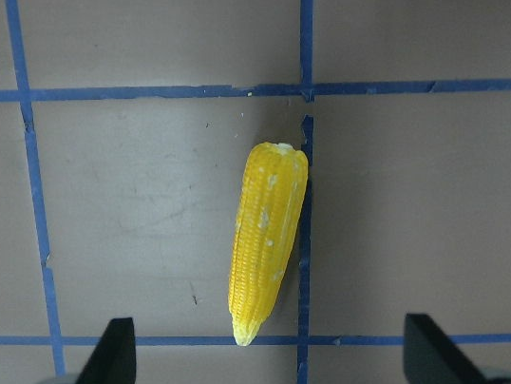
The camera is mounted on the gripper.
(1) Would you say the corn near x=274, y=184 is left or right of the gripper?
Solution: Right
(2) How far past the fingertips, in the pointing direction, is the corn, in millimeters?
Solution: 179 millimeters
